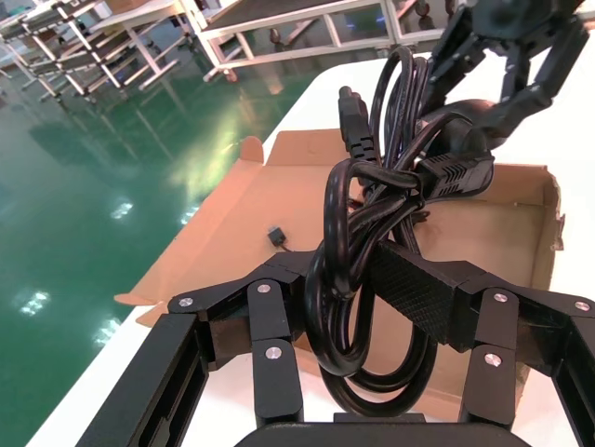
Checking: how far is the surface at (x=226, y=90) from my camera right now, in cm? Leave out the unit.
297.2

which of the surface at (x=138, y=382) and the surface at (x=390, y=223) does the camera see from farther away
surface at (x=390, y=223)

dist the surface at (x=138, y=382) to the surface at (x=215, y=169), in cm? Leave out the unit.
230.9

